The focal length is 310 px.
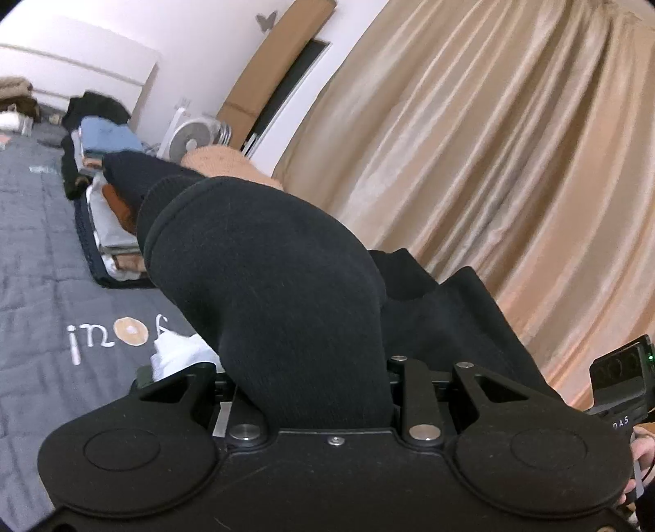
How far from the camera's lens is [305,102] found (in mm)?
1337

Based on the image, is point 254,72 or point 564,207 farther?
point 254,72

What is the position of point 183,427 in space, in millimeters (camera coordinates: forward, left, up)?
(56, 35, -36)

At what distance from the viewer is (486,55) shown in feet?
2.958

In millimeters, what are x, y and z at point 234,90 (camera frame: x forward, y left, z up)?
(1397, 555, 982)

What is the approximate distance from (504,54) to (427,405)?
4.505ft

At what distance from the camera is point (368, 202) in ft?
3.845

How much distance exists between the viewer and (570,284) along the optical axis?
0.783 metres

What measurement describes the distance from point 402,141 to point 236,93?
3.189 feet

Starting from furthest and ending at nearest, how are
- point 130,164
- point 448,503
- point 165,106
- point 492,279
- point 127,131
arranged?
point 165,106
point 492,279
point 127,131
point 130,164
point 448,503

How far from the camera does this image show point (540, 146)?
0.804m

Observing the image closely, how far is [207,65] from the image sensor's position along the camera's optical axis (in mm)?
1317

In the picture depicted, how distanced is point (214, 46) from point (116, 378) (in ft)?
5.718

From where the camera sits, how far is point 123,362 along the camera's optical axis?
31.2cm

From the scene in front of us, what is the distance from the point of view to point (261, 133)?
150.2 centimetres

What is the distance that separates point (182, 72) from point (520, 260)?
180.5 centimetres

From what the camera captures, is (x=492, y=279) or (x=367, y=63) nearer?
(x=492, y=279)

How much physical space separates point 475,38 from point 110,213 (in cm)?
142.9

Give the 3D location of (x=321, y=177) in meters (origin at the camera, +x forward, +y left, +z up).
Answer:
(1.295, 0.060, 0.404)

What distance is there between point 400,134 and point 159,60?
1.277 metres

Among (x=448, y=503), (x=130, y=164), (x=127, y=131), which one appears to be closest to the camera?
(x=448, y=503)

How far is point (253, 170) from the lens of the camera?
1.422 meters
